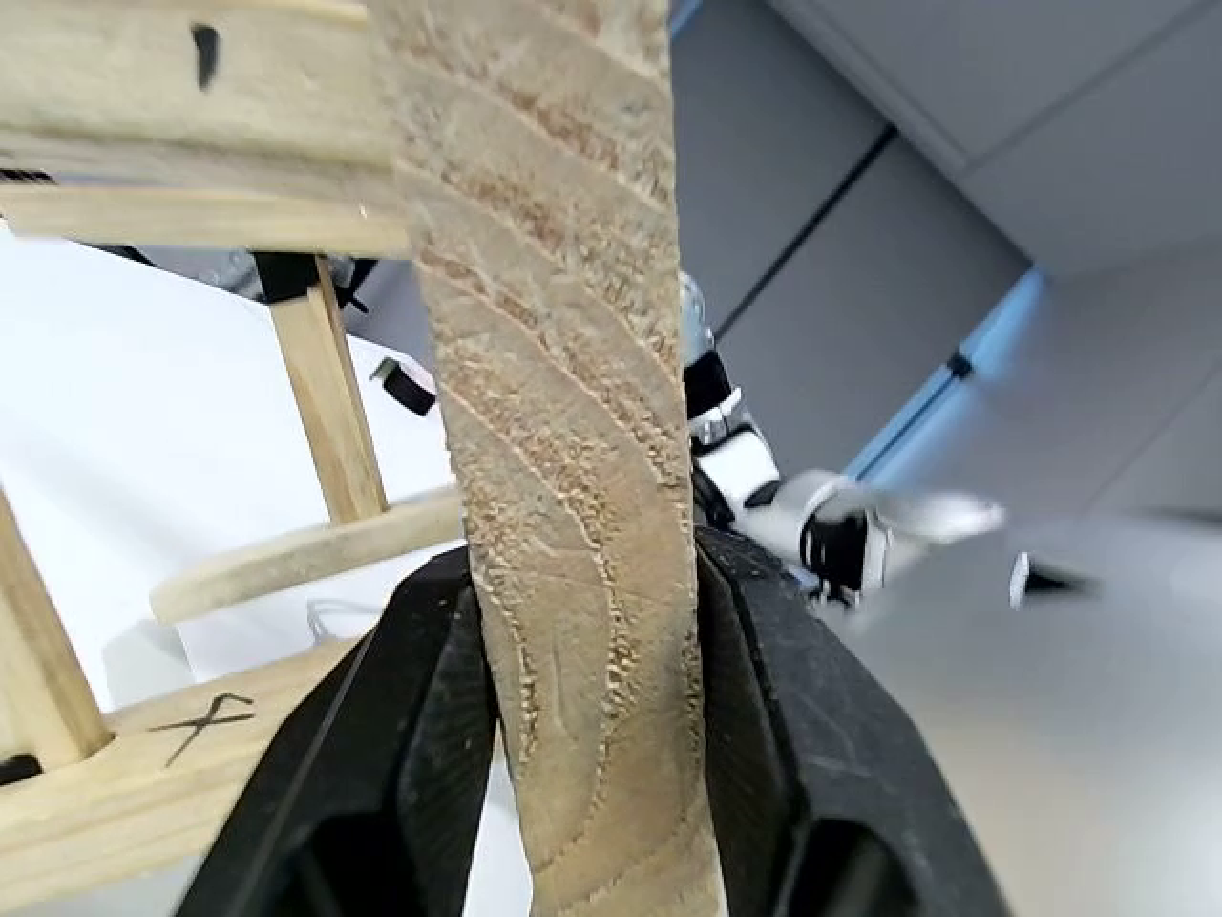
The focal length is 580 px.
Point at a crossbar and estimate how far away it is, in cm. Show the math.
Location: (289, 560)
Edge pixels: (298, 529), (313, 579)
Apparent size = sqrt((313 - 298)^2 + (579 - 529)^2) = 52 px
Physical size: about 2.3 cm
Depth = focal length * physical size / apparent size = 580 * 2.3 / 52 = 25.7 cm
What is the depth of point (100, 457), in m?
0.344
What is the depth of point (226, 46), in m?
0.112
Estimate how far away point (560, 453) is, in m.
0.074
